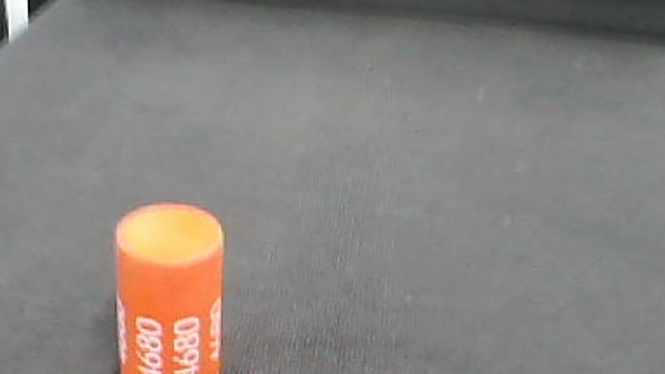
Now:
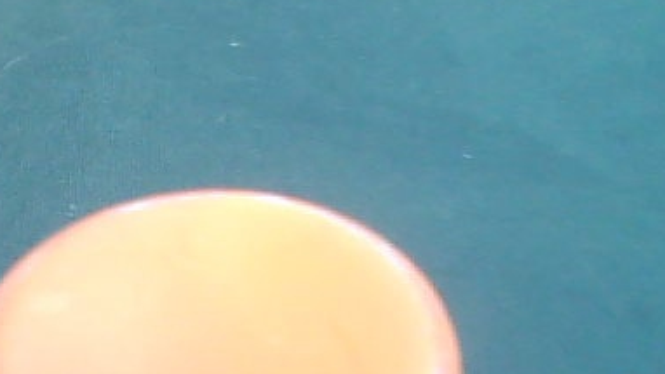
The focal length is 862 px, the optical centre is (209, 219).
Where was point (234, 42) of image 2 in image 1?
[518, 165]
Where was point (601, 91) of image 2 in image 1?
out of view
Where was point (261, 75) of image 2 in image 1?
[548, 194]
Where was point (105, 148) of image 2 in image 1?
[384, 225]
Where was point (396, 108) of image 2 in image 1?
out of view
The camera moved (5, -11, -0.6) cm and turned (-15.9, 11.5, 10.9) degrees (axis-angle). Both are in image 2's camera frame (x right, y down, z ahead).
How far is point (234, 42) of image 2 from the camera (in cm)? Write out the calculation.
Match in image 1: (518, 165)
Lens distortion: small
Without the rotation = (518, 165) rotated by (15.9, -11.5, -10.9) degrees = (308, -120)
Shift in y = -120 − 42 = -162 px
Pixels from centre = -120 − 219 = -339 px
Depth = (focal length × move down − pixels from centre × move ahead) ÷ shift = (862 × (-11) − (-339) × (-0.6)) ÷ (-162) = (-9482 − 203.4) ÷ (-162) = -9685.4 ÷ (-162) = 59.8 cm
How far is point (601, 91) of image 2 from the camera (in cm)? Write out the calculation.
Match in image 1: out of view, so can't triangulate
Depth by eye ≈ 56.6 cm
